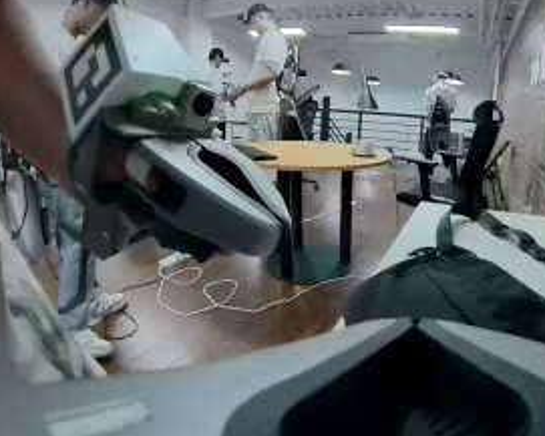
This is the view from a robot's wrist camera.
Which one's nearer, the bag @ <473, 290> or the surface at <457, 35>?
the bag @ <473, 290>
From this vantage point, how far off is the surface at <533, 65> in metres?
1.63 metres
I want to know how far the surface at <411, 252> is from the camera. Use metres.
0.53 metres
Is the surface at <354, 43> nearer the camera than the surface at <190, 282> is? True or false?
false
